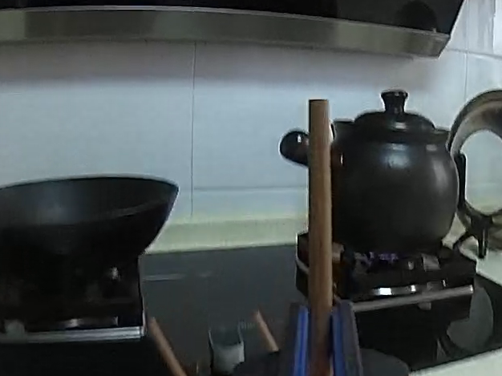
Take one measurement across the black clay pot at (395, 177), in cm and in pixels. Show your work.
Physical size ≈ 22.7 cm
Edges: (395, 90), (398, 252)
Size in pixels = √((398 - 395)² + (252 - 90)²) = 162 px
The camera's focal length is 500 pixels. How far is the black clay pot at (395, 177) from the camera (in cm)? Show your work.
Distance = focal length × physical size / size in pixels = 500 × 22.7 / 162 = 70.1 cm
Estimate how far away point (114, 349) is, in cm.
49.3
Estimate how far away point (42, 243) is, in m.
0.439
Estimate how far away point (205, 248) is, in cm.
85.3
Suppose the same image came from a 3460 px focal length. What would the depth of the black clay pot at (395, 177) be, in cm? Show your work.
Distance = focal length × physical size / size in pixels = 3460 × 22.7 / 162 = 484.8 cm
